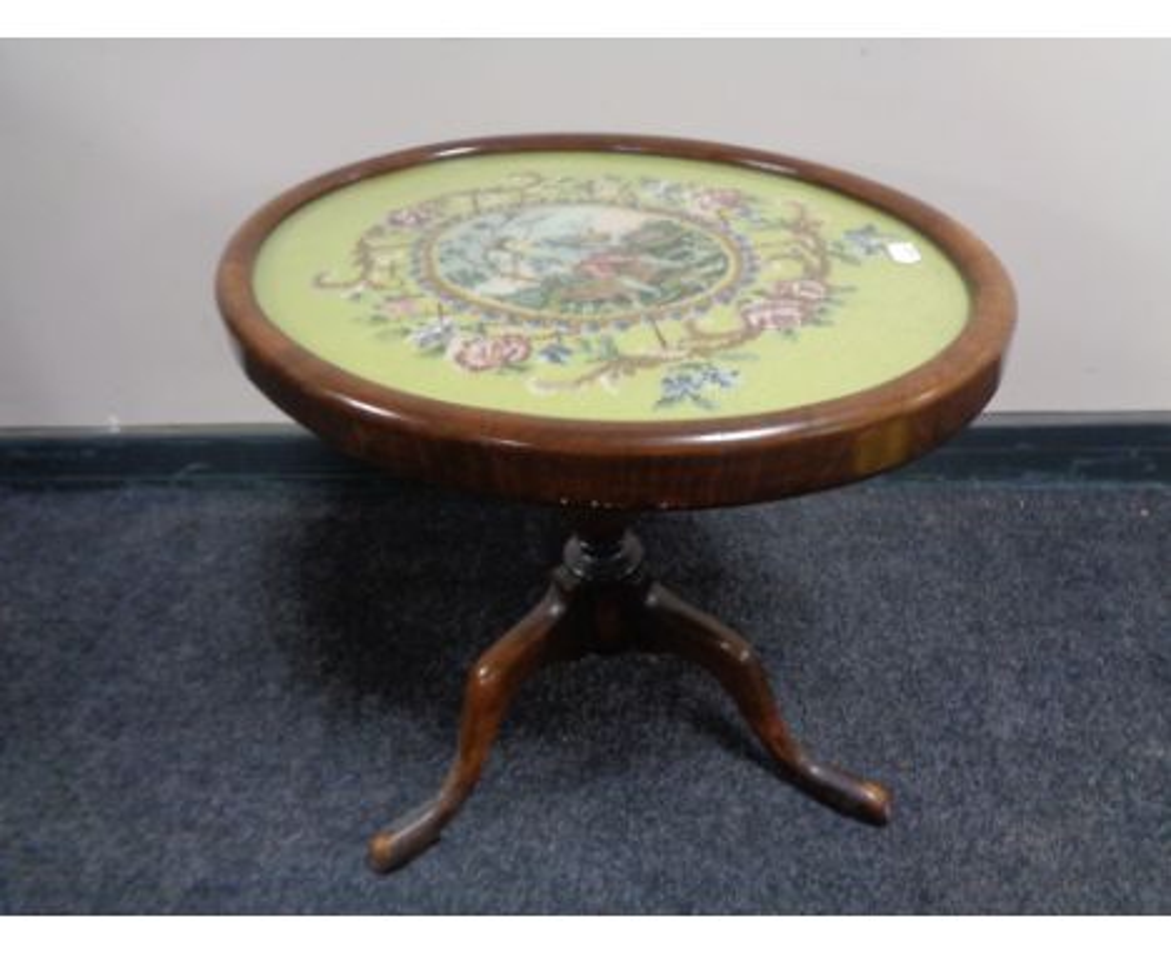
Prompt: Any idea how wide the mahogany table at column 616, row 369 is?
Response: Around 1.9 ft

Prompt: Is the tripod leg at column 754, row 701 farther from the camera than the mahogany table at column 616, row 369, or is it the other way around?
Response: The tripod leg

Prompt: Along whichever side is longest, how long is the glass top at column 609, row 289?
Response: Around 1.8 ft

Prompt: How far from the camera would you say the glass top at column 609, row 289 is?
Response: Around 4.1 ft

